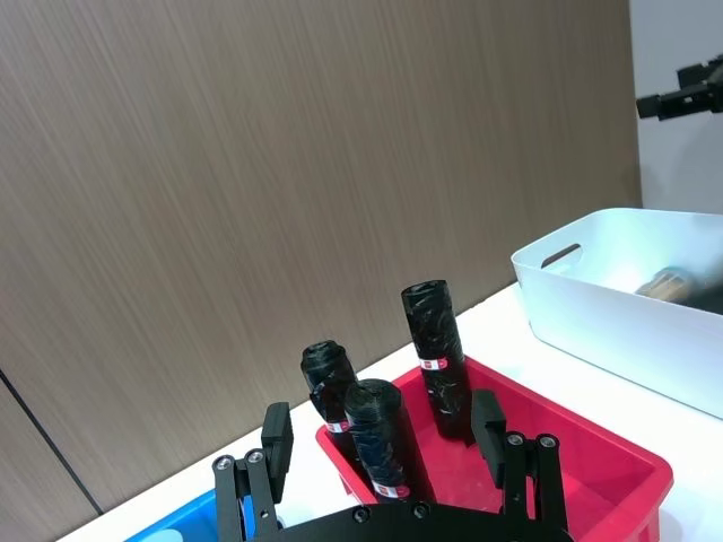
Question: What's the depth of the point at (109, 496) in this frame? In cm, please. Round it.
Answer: around 50 cm

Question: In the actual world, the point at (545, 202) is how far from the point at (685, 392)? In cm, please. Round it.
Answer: around 40 cm

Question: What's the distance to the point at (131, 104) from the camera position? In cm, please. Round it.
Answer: around 45 cm

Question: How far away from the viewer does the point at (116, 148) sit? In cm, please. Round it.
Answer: around 45 cm

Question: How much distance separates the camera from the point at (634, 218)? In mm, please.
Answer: around 585 mm

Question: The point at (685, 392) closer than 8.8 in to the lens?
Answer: no

